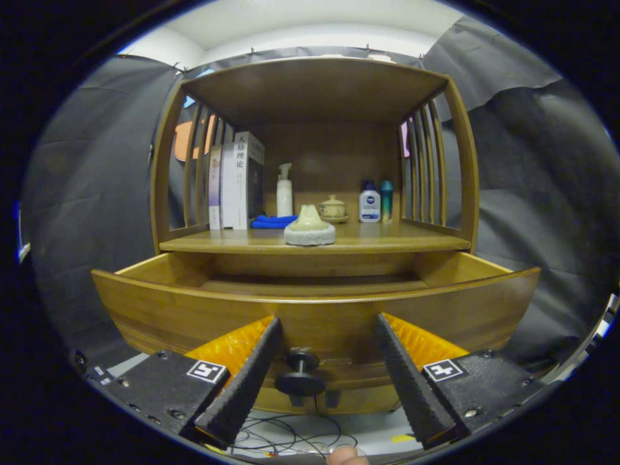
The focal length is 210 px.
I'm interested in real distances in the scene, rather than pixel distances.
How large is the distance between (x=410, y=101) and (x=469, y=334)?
54.8cm

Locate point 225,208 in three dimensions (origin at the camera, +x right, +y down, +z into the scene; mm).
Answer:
(-202, -64, 462)

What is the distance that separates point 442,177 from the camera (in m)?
0.339

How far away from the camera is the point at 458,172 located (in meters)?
0.734

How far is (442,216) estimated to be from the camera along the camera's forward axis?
35.4 centimetres

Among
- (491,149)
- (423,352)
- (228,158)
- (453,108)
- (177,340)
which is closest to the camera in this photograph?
(423,352)

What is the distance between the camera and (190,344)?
0.465 feet

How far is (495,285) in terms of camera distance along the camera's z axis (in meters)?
0.122

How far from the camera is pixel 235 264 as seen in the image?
45.1 centimetres

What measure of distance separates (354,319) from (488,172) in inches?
36.82

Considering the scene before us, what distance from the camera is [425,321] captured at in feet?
0.422

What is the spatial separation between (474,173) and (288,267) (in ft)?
1.371

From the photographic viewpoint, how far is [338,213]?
533mm

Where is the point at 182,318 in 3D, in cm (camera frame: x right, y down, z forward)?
(-11.3, 8.4, 13.9)

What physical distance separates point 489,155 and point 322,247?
0.896 meters

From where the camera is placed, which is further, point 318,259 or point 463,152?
point 318,259

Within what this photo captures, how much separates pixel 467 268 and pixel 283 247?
0.272 m

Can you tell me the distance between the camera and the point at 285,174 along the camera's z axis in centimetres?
56.7

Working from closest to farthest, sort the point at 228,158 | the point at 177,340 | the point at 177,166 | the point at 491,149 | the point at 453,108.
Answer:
the point at 177,340 → the point at 453,108 → the point at 228,158 → the point at 491,149 → the point at 177,166

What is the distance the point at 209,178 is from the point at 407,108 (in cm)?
54.2

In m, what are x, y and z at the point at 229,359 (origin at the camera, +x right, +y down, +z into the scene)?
(-0.043, 0.073, 0.080)

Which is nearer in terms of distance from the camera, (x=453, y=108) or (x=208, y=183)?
(x=453, y=108)

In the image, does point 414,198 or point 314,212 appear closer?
point 314,212
